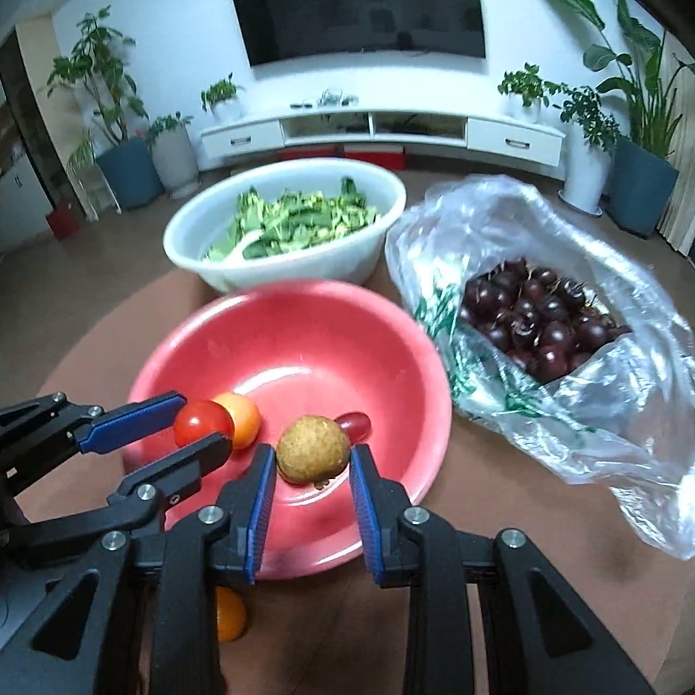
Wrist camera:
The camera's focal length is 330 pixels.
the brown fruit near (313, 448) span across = 2.8cm.
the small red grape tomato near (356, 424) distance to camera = 20.7cm.
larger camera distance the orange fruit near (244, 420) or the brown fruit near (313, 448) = The orange fruit.
